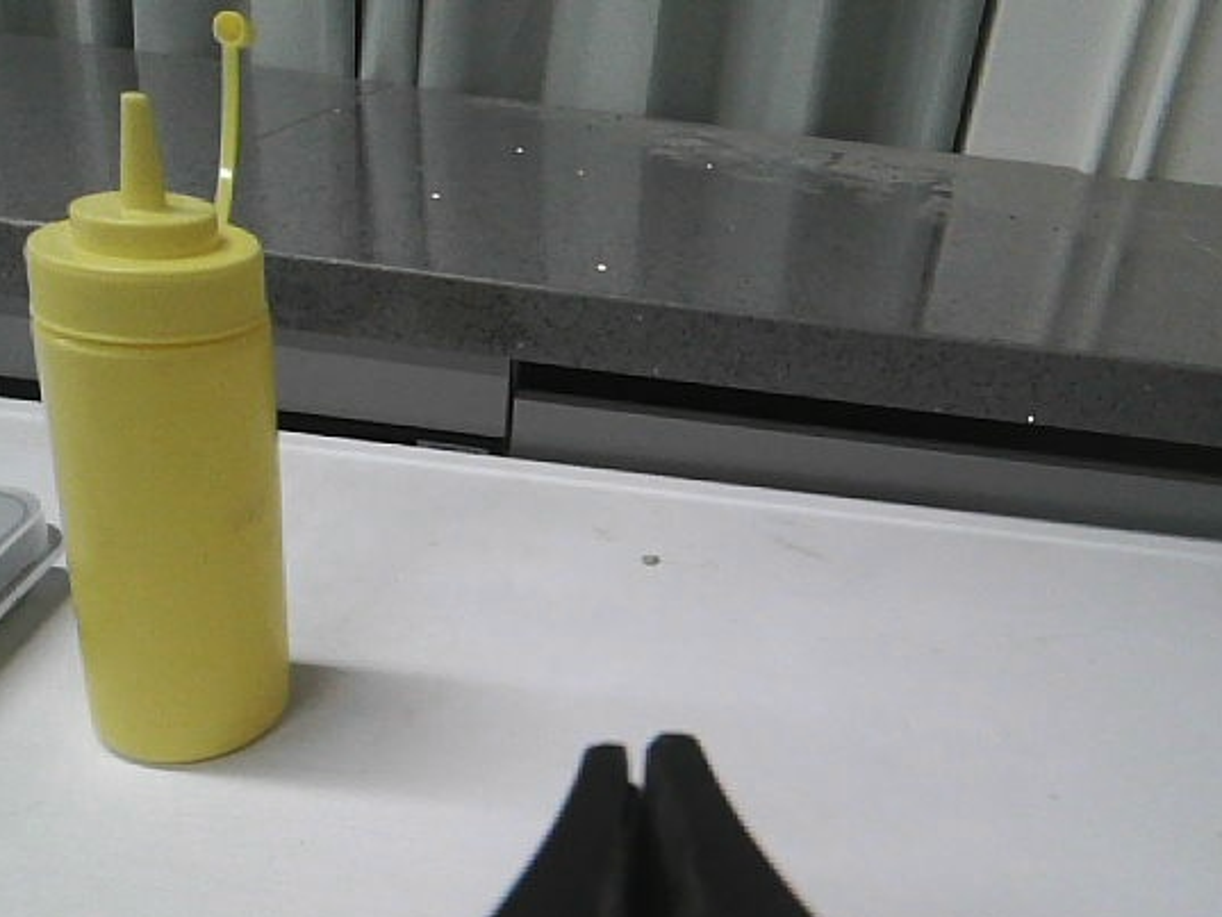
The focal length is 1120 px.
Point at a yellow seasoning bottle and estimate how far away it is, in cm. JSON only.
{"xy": [149, 296], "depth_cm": 29.0}
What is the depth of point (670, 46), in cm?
108.2
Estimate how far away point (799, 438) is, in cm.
58.9
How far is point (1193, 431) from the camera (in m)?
0.557
